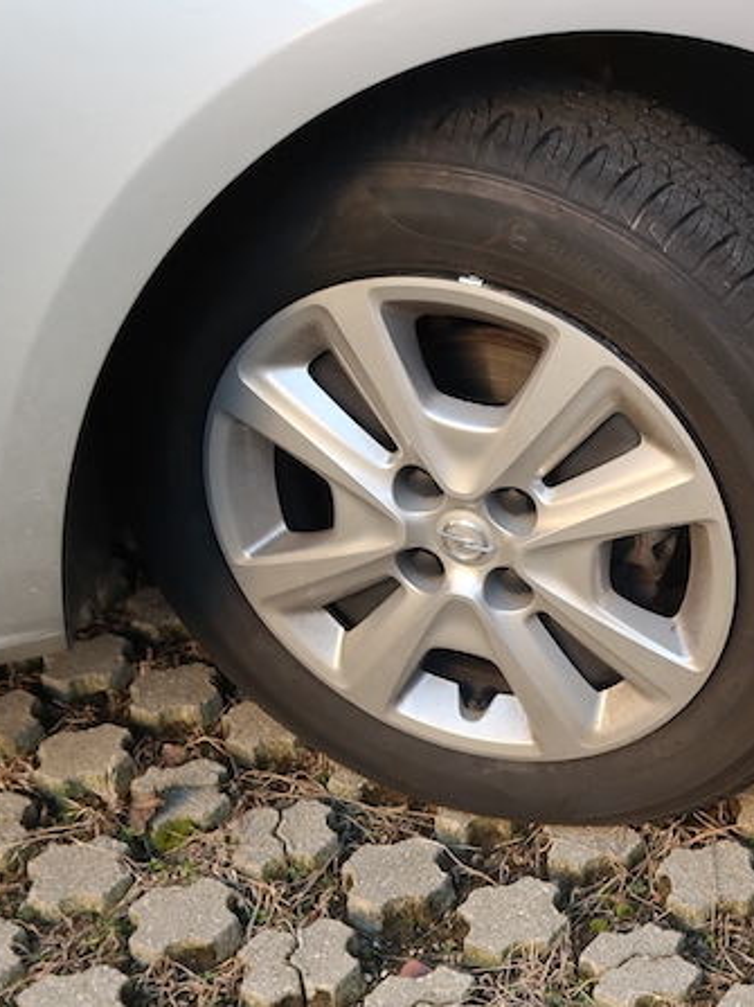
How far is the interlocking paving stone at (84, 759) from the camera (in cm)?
211.3
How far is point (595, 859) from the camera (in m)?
1.980
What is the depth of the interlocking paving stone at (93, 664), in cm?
225.2
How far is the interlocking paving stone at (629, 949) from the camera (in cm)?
184.9
